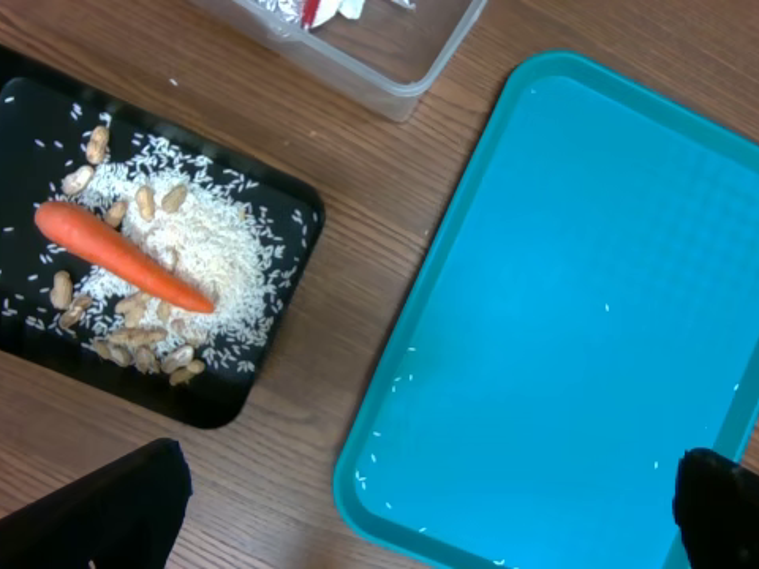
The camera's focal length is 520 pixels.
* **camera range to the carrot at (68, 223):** 34.9 cm
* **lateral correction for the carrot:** left by 25.0 cm
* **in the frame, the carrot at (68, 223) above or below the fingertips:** above
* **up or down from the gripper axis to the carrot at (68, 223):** down
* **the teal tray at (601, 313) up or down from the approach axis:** down
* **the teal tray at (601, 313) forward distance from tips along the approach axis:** 29.8 cm
